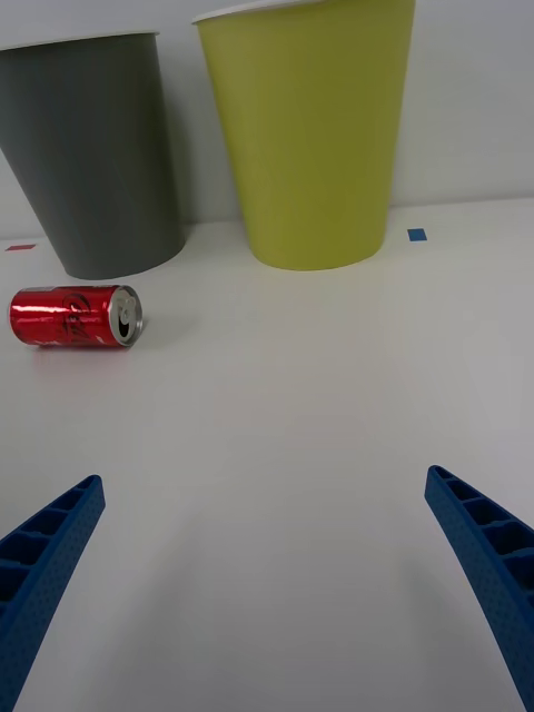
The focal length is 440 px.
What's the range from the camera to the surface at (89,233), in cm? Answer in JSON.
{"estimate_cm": 47.8}
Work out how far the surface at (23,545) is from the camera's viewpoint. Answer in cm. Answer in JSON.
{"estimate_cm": 11.7}
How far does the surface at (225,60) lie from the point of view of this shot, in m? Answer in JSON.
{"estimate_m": 0.366}
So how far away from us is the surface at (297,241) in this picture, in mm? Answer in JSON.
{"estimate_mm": 449}
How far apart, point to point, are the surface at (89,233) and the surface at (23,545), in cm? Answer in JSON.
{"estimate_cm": 42.6}
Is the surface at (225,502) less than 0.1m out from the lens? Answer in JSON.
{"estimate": false}
